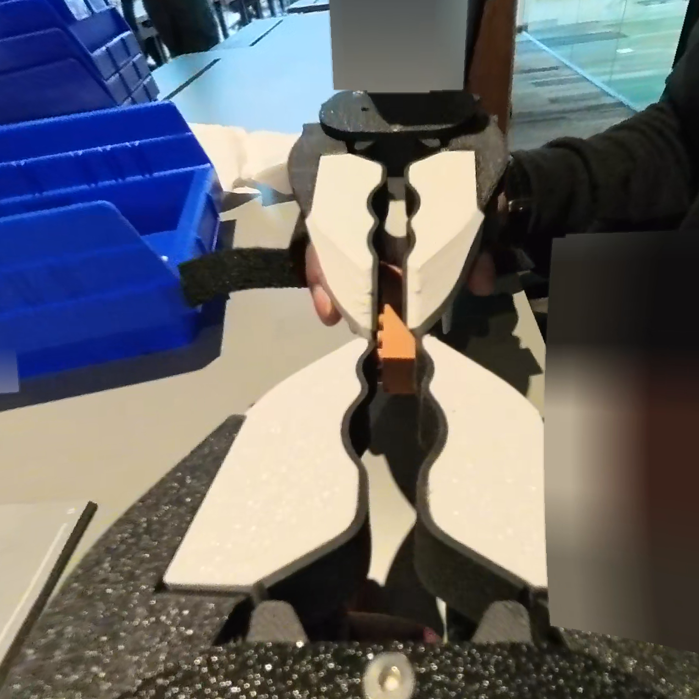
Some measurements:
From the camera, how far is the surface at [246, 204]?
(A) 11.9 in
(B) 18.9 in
B

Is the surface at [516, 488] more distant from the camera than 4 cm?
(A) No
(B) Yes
B

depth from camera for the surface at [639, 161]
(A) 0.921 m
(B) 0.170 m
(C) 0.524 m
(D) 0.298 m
D

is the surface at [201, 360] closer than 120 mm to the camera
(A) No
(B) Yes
A

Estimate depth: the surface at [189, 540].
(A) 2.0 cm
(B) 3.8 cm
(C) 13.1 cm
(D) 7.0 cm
D

